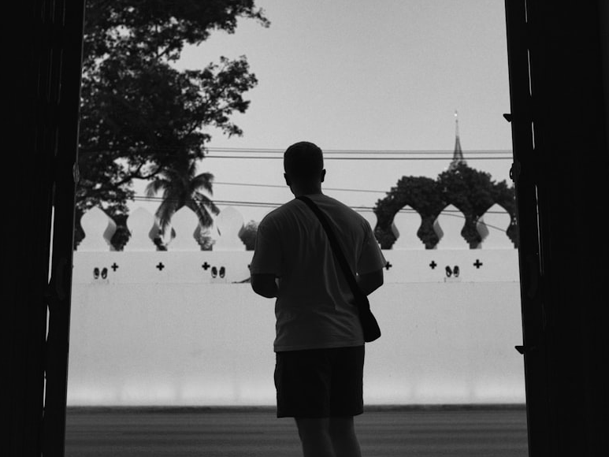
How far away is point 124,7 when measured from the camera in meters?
17.2

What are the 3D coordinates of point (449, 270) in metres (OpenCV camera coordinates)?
(2.24, 0.65, 12.75)

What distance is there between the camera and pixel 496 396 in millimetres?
11933

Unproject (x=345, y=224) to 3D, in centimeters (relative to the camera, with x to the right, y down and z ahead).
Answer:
(15, -2, 312)

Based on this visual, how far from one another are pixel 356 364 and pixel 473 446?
15.0 ft

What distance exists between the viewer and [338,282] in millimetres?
3029

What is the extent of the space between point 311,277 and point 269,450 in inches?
169

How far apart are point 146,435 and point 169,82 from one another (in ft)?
35.7

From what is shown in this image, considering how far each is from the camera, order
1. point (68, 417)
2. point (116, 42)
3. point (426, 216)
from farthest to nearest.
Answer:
point (426, 216)
point (116, 42)
point (68, 417)

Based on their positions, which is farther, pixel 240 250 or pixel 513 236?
pixel 513 236

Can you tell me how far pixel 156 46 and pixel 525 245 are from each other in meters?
15.8

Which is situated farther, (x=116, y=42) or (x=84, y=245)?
(x=116, y=42)

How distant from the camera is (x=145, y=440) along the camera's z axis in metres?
7.72

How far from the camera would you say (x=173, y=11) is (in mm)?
17606

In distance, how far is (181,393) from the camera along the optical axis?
11732 mm

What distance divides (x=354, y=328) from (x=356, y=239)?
1.16 ft

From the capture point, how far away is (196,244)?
42.2 feet

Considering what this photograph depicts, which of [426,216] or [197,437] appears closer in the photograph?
[197,437]

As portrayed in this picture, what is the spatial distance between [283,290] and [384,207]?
38.7 metres

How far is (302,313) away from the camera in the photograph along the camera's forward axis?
2.93 m

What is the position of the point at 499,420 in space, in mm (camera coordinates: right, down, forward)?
(2324, 2292, 9805)

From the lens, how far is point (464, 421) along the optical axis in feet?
32.0

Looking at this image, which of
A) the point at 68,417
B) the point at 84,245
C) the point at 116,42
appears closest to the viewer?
the point at 68,417
